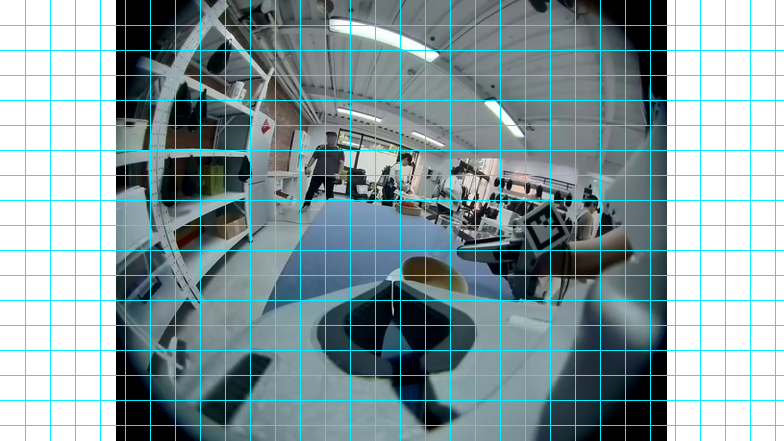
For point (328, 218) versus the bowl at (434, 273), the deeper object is point (328, 218).
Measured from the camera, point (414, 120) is 3.065 m away.
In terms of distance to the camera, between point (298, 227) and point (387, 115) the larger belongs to point (387, 115).
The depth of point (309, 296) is 0.158 m.
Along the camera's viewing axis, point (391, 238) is 0.433 m out.
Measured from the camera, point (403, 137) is 4.765 m away.
